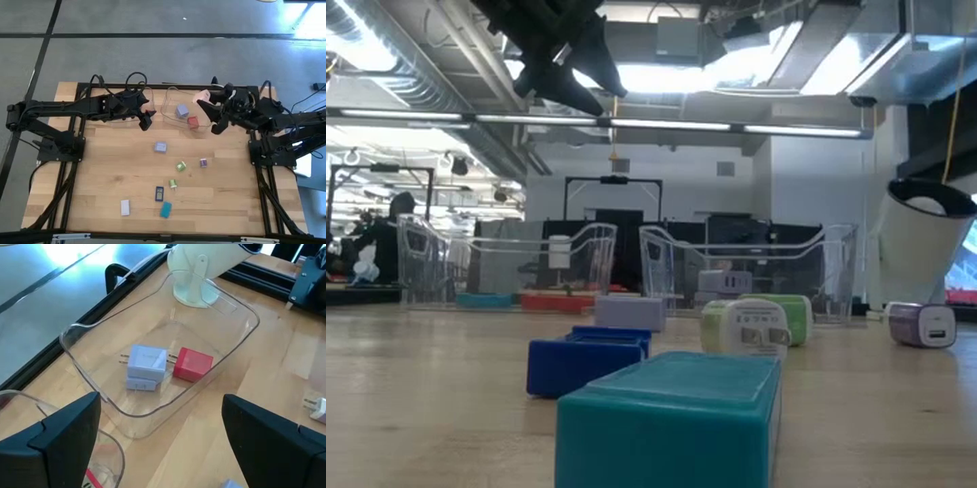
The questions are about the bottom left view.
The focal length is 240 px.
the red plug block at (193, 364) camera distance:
38.7 cm
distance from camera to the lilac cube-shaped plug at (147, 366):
35.4 cm
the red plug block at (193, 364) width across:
5.2 cm
